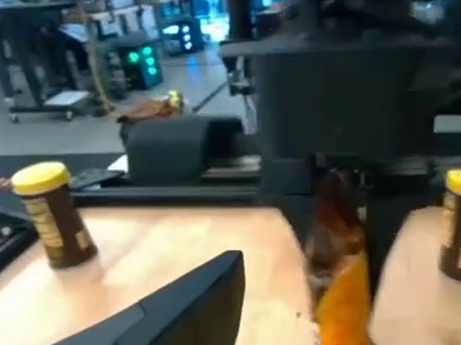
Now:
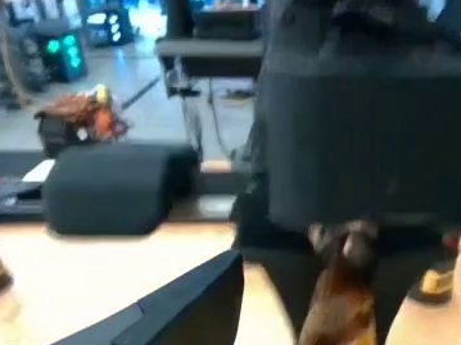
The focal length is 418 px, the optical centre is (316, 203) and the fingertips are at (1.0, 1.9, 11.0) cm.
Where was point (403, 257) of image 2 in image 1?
[391, 203]
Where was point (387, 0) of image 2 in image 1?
out of view
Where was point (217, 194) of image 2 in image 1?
[250, 155]
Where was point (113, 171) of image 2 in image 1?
[167, 133]
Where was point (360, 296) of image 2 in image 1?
[348, 229]
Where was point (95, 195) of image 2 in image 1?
[150, 152]
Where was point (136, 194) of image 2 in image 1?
[179, 151]
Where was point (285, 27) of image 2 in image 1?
[289, 19]
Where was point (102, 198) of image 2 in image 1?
[155, 154]
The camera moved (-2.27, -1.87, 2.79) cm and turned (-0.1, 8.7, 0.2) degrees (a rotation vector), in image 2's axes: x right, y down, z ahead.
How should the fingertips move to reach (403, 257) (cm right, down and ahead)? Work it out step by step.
Match in image 1: (391, 203)
Lens distortion: small
Corrected for the turn = (391, 203) rotated by (0.1, -8.7, -0.2) degrees = (327, 202)
Shift in x = 327 - 403 = -76 px
Pixels from centre = 327 - 316 = 11 px
Depth = (focal length · move right - pixels from centre · move ahead) / shift = (418 · (-2.27) - 11 · 2.79) / (-76) = (-948.86 - 30.69) / (-76) = -979.55 / (-76) = 12.9 cm
Right of the camera = (x - centre x) · depth / focal length = (403 - 316) · 12.9 / 418 = 2.7 cm
Down from the camera = (y - centre y) · depth / focal length = (257 - 203) · 12.9 / 418 = 1.7 cm
Offset = (right, down, depth) - fingertips = (2.7, 1.7, 12.9) - (1.0, 1.9, 11.0) = (1.7, -0.2, 1.9) cm
Between the fingers? no
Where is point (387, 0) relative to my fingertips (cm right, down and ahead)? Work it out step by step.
Match in image 1: out of view, so can't triangulate
Depth by eye ≈ 13.0 cm
Right of the camera = (x - centre x) · depth / focal length = (387 - 316) · 13.0 / 418 = 2.2 cm
Down from the camera = (y - centre y) · depth / focal length = (0 - 203) · 13.0 / 418 = -6.3 cm
Offset = (right, down, depth) - fingertips = (2.2, -6.3, 13.0) - (1.0, 1.9, 11.0) = (1.2, -8.2, 2.0) cm
Between the fingers? no
